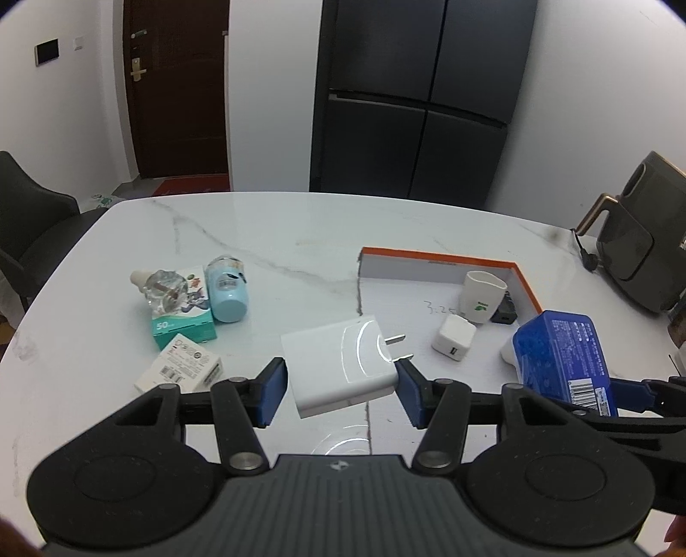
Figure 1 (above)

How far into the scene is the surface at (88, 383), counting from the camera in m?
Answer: 0.26m
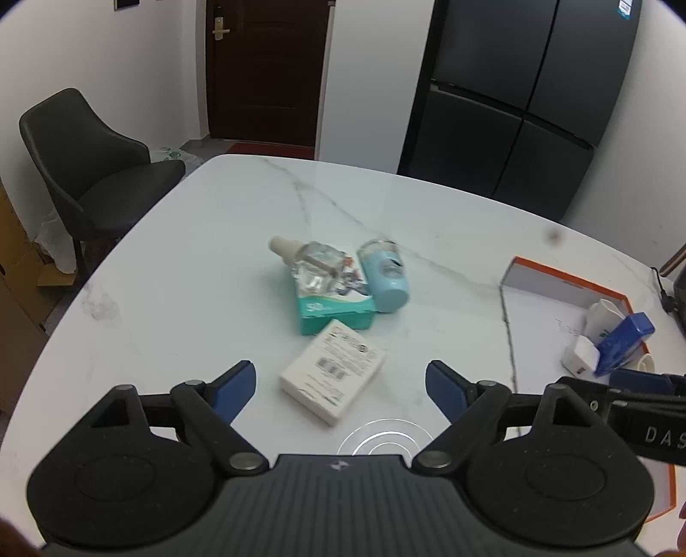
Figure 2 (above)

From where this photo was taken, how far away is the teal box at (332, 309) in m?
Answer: 0.29m
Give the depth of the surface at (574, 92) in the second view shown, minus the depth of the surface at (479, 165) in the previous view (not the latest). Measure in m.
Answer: -0.46m
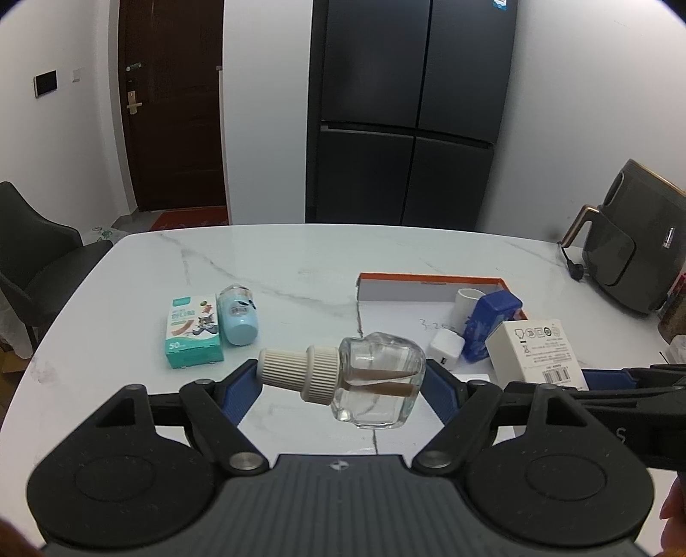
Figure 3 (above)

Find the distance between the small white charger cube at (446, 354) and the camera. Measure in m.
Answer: 0.36m
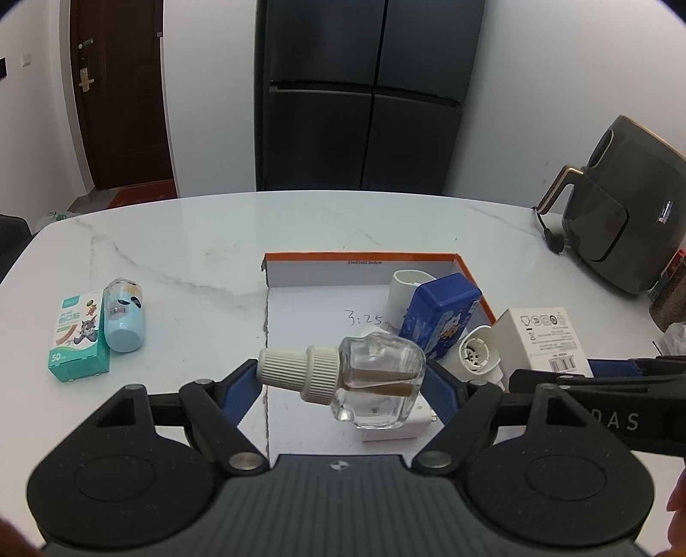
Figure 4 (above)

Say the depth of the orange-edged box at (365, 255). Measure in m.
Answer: 0.35m
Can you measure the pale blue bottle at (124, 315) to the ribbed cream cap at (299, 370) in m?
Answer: 0.24m
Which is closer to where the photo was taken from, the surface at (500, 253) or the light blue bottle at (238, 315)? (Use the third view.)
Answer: the light blue bottle at (238, 315)
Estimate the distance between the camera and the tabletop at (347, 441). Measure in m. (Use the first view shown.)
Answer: 0.27m
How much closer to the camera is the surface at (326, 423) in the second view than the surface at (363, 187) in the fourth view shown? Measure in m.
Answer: 1.12m
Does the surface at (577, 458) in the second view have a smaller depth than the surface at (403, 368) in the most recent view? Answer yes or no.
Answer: yes
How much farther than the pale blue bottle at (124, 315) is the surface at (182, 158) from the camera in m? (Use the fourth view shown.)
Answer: 0.82m
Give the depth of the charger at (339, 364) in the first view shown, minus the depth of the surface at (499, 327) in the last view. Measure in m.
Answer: -0.05m
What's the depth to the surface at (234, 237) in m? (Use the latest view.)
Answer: 0.43m
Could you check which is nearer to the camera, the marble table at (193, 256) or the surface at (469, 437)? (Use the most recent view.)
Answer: the surface at (469, 437)
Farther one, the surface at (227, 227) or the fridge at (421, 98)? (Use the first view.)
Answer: the fridge at (421, 98)
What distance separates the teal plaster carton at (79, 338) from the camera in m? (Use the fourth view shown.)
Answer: 0.25m
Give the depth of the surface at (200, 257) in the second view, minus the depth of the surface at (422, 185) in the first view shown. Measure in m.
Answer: -1.02m
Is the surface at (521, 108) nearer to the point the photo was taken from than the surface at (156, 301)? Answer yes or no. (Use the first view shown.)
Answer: no
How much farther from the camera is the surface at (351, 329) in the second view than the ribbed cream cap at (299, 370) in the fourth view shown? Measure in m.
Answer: 0.16m
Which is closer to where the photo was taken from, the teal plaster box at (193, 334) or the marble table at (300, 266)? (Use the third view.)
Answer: the teal plaster box
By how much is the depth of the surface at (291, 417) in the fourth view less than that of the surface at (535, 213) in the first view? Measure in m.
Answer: 0.87m
